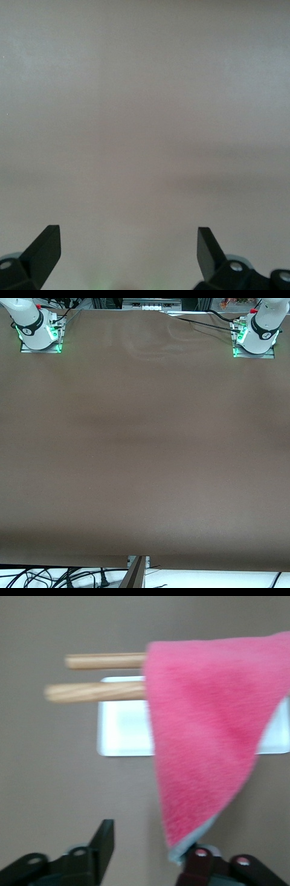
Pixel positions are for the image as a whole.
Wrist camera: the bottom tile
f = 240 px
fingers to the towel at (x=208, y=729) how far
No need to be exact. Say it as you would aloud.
eight centimetres
